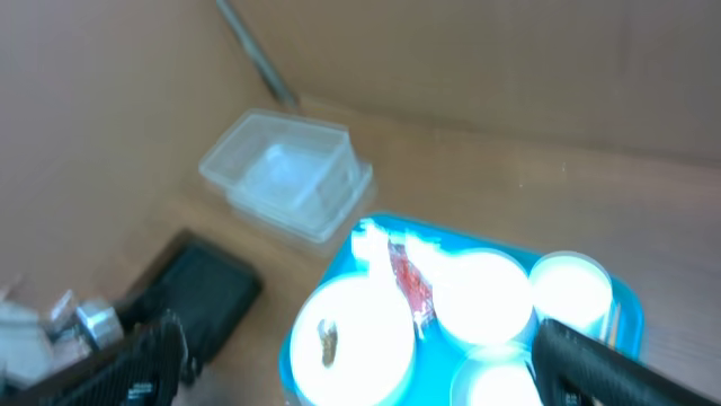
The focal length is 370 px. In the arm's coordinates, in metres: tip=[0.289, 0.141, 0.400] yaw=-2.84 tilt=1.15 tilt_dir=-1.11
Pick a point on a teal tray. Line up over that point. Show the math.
Teal tray: at (439, 356)
Spot straight below the gripper: below the picture
Gap right in the picture: about -0.035 m
Gap up in the picture: about 0.114 m
Picture right, in the arm's axes = (cos(yaw), sin(yaw)) = (cos(-2.84), sin(-2.84)) = (-0.955, -0.297)
Picture up, in the arm's axes = (-sin(yaw), cos(yaw)) = (0.297, -0.955)
Move = gap right * picture right + gap up * picture up = -0.035 * (-0.955, -0.297) + 0.114 * (0.297, -0.955) = (0.067, -0.098) m
New position = tip + move = (0.289, 0.141) + (0.067, -0.098) = (0.356, 0.043) m
Distance to move = sqrt(0.067^2 + (-0.098)^2) = 0.119 m
Lined up already (within 0.02 m)? 0.119 >= 0.02, so no
